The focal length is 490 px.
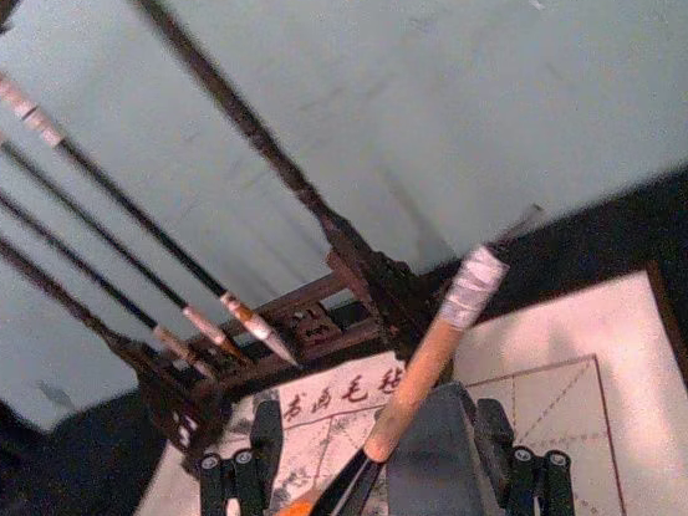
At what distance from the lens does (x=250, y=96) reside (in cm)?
39.2

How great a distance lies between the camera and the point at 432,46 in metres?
0.336

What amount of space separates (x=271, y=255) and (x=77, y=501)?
40.0cm

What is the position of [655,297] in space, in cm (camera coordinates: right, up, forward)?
(17.9, -2.3, 27.5)

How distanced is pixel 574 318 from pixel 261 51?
11.38 inches

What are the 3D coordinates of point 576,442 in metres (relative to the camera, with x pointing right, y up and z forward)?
(0.121, -0.096, 0.250)

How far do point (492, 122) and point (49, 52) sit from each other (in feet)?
1.193

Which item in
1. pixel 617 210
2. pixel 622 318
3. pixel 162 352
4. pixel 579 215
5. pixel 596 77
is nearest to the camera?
pixel 622 318

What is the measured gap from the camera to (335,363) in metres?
0.441

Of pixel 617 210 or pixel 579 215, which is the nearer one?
pixel 617 210

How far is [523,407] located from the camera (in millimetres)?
286

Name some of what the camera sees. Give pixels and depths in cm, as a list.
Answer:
- brush (427, 359): 20.2 cm

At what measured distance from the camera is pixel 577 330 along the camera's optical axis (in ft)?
0.980

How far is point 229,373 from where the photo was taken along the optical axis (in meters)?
0.420

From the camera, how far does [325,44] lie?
1.153 feet

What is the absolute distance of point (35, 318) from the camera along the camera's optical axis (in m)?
0.692

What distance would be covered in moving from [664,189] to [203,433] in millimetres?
438

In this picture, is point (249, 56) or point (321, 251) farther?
point (321, 251)
